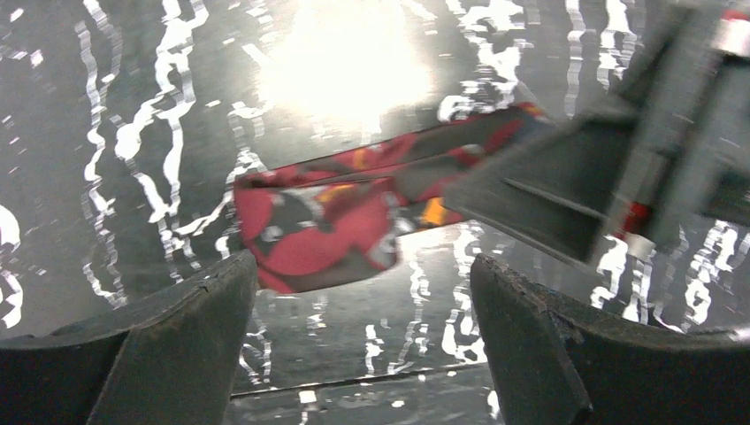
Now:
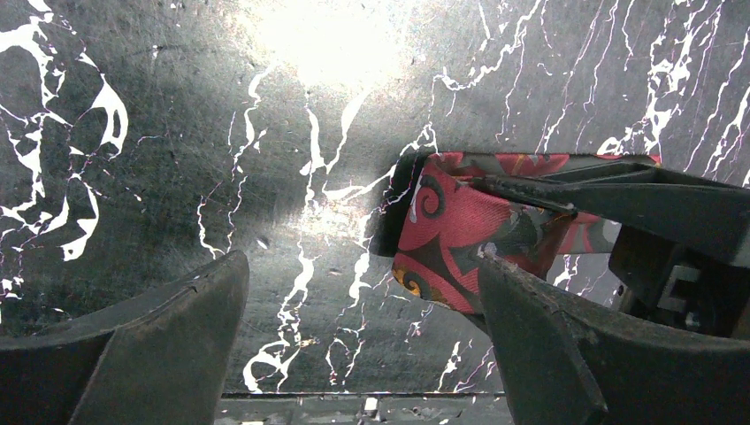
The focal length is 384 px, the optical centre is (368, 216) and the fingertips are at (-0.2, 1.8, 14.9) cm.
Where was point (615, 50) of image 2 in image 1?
[411, 19]
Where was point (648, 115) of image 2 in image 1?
[485, 61]
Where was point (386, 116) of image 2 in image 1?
[204, 157]
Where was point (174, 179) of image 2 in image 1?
[62, 251]
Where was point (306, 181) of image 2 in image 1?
[157, 226]
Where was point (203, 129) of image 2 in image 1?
[67, 212]
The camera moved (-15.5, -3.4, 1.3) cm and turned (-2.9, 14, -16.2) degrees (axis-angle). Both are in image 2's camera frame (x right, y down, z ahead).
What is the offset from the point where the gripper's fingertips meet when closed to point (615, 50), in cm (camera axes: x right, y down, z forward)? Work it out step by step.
In image 1: (411, 19)
Lens distortion: small
With the camera's turn undone = (411, 19) rotated by (2.9, -14, 16.2) degrees = (375, 4)
Parallax in x = 375 − 615 = -240 px
Pixels from centre = 375 − 368 = 7 px
Depth = (focal length × move right − pixels from centre × move ahead) / parallax = (384 × (-15.5) − 7 × 1.3) / (-240) = (-5952 − 9.1) / (-240) = -5961.1 / (-240) = 24.8 cm
Right of the camera ≈ 16.2 cm
Down from the camera ≈ -10.8 cm
Offset = (right, down, depth) − fingertips = (16.2, -10.8, 24.8) − (-0.2, 1.8, 14.9) = (16.4, -12.6, 9.9) cm
Between the fingers? no
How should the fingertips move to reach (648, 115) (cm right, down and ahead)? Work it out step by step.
In image 1: (485, 61)
Lens distortion: small
With the camera's turn undone = (485, 61) rotated by (2.9, -14, 16.2) degrees = (429, 72)
Parallax in x = 429 − 648 = -219 px
Pixels from centre = 429 − 368 = 61 px
Depth = (focal length × move right − pixels from centre × move ahead) / parallax = (384 × (-15.5) − 61 × 1.3) / (-219) = (-5952 − 79.3) / (-219) = -6031.3 / (-219) = 27.5 cm
Right of the camera ≈ 20.4 cm
Down from the camera ≈ -7.3 cm
Offset = (right, down, depth) − fingertips = (20.4, -7.3, 27.5) − (-0.2, 1.8, 14.9) = (20.6, -9.1, 12.6) cm
Between the fingers? no
